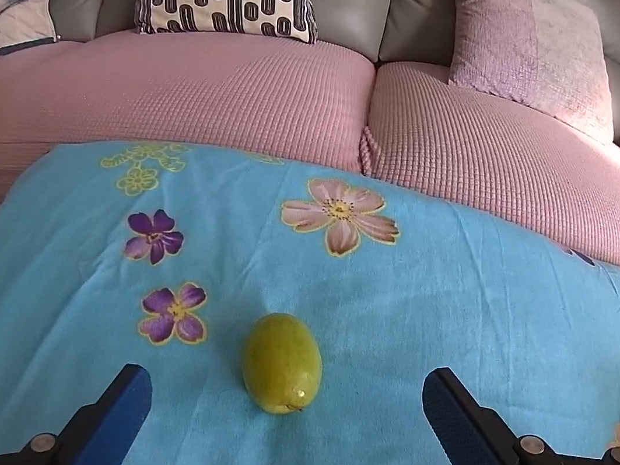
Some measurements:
Q1. Getting the blue flowered cloth at (x=424, y=322) to the green fruit at (x=282, y=362) means moving it which way on screen, right or left?
A1. Left.

Q2. Does the green fruit at (x=282, y=362) measure wider than 21 millimeters? (Y/N)
A2. Y.

